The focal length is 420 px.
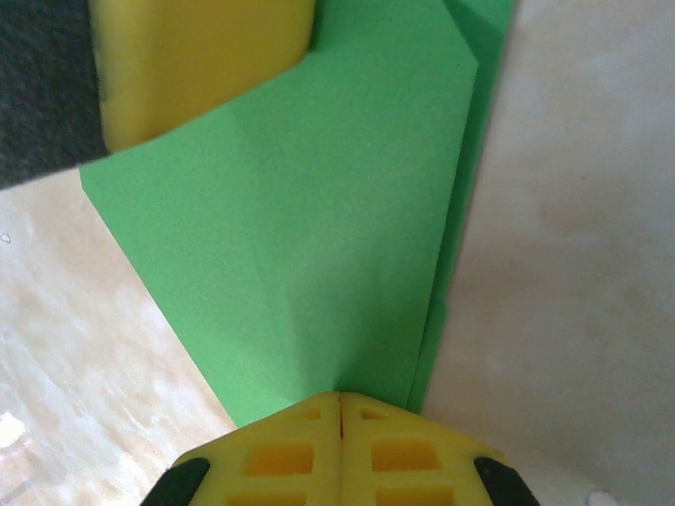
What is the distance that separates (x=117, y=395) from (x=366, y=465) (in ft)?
0.348

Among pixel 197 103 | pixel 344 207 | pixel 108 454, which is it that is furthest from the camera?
pixel 108 454

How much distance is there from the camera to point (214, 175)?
3.51 inches

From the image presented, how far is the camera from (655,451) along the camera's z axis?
0.218ft

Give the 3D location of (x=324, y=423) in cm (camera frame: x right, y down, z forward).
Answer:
(-0.2, 3.0, 7.5)

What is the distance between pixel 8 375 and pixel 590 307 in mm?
206

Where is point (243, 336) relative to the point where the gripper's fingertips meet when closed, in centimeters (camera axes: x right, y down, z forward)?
(-2.3, -1.6, 0.7)

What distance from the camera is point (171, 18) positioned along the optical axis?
43 millimetres

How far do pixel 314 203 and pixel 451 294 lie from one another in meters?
0.030

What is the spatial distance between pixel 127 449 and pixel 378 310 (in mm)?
116

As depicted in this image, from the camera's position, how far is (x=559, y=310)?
6.6cm

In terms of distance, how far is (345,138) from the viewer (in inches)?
2.85

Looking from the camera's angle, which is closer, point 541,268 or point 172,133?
point 541,268

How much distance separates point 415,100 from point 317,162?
2.1cm

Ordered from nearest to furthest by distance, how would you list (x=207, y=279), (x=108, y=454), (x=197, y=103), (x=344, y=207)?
(x=197, y=103) → (x=344, y=207) → (x=207, y=279) → (x=108, y=454)

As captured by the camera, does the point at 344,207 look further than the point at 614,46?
Yes

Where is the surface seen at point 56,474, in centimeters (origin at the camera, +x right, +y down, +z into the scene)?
(-12.1, 9.3, 17.6)

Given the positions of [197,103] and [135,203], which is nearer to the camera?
[197,103]

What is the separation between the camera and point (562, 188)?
61 millimetres

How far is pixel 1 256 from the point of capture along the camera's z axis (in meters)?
0.141

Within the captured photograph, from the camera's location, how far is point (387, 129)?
69 mm

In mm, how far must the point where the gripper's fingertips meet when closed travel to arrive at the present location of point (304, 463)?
23

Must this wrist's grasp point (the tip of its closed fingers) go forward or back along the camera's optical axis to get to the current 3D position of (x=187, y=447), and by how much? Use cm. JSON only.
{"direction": "forward", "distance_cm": 3.2}

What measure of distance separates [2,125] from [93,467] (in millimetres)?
162

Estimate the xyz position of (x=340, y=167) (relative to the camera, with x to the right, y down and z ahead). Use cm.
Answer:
(0.0, -1.6, 7.5)

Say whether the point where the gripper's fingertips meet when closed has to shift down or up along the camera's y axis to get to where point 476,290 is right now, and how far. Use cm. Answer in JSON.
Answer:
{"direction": "up", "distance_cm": 3.0}

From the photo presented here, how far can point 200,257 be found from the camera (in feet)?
0.324
